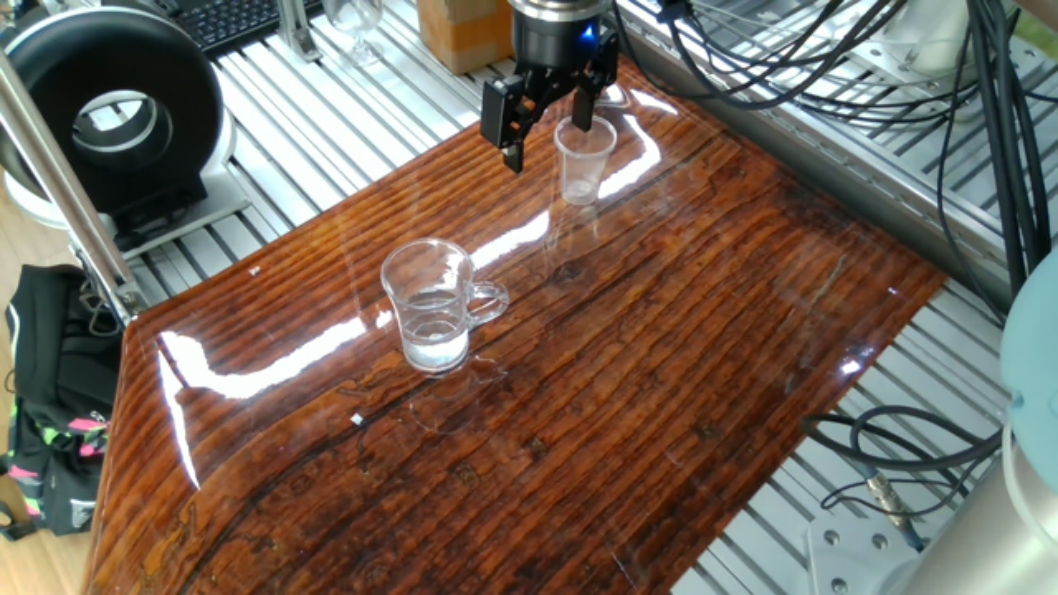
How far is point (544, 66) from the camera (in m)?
0.650
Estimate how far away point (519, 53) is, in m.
0.640
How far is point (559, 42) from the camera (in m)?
0.615
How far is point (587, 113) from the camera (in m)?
0.742
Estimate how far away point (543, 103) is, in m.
0.669
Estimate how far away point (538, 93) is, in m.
0.666
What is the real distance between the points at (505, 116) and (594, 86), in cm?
10.6
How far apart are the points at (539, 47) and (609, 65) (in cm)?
11.1
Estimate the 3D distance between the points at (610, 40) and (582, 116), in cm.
8.5
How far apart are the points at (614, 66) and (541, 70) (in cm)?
9.9
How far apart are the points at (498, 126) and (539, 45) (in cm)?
7.7
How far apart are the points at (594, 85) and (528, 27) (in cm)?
11.1
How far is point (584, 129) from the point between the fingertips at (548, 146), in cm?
4.3
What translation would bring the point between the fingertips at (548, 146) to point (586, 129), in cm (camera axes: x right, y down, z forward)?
3.8, -1.9, 1.2
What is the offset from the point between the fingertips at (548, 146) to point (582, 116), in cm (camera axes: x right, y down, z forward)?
3.4, -3.0, 0.5
